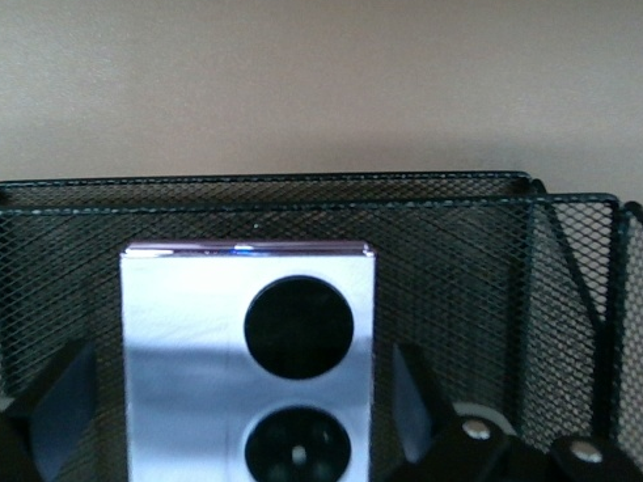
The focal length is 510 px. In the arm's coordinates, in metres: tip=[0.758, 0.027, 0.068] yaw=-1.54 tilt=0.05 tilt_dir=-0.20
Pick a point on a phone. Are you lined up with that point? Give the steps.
Phone: at (246, 360)
Spot straight below the gripper: (248, 355)
Offset right in the picture ≈ 0.000 m
Offset up in the picture ≈ 0.005 m
Picture right, in the arm's axes = (cos(yaw), sin(yaw)) = (cos(-1.54), sin(-1.54)) = (0.031, -1.000)
Picture up, in the arm's axes = (-sin(yaw), cos(yaw)) = (1.000, 0.031)
Move = offset right × picture right + offset up × picture up = 0.000 × (0.031, -1.000) + 0.005 × (1.000, 0.031) = (0.005, 0.000) m
New position = tip + move = (0.758, 0.027) + (0.005, 0.000) = (0.763, 0.027) m
Length of the move = √(0.005² + 0.000²) = 0.005 m
Lined up (within 0.02 m)? 0.005 < 0.02, so yes
